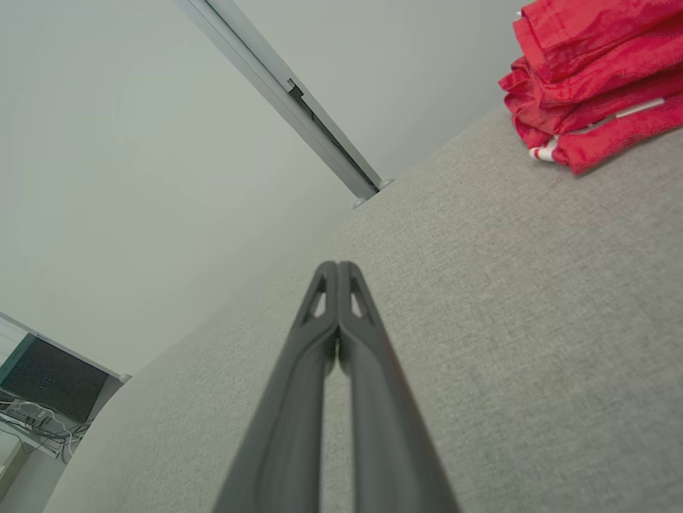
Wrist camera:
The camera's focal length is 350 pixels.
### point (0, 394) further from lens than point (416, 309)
Yes

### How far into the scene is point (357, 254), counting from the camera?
Roughly 33.6 cm

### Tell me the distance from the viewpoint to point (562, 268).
Roughly 18.5 cm

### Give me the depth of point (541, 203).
Roughly 22.4 cm

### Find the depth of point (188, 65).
Roughly 58.6 cm

